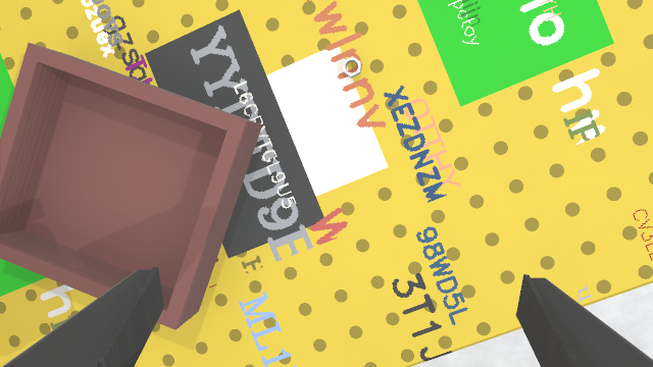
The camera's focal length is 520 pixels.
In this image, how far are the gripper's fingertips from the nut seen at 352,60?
199 millimetres
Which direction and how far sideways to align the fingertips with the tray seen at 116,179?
132 millimetres to the left
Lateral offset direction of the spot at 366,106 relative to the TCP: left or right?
right
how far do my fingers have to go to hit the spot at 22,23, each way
192 millimetres to the left; 27 millimetres up; 227 millimetres forward
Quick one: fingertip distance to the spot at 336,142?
189 millimetres
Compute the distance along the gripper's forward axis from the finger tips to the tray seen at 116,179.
187 millimetres
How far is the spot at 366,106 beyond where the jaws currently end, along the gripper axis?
192 millimetres
